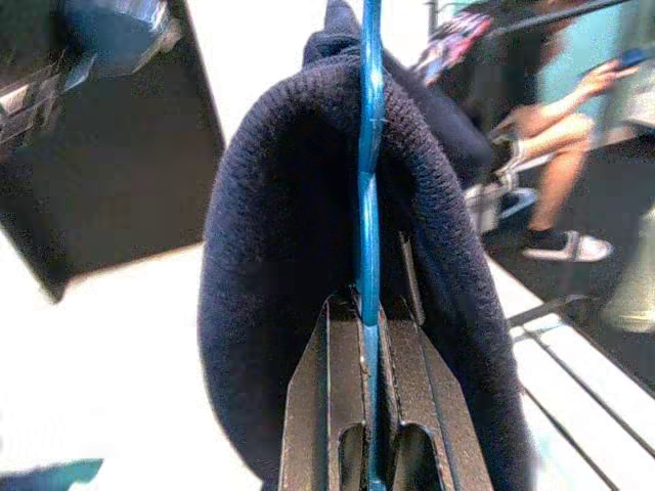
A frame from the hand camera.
[INFO] far object the point at 402,422 vs the point at 320,183: point at 320,183
[INFO] d(the point at 320,183, the point at 561,123) (cm): 111.9
[INFO] farthest of the point at 291,114 and the point at 561,123: point at 561,123
[INFO] closer to viewer the point at 211,309 vs the point at 424,166: point at 424,166
[INFO] the point at 380,195 depth value (cm): 9.0
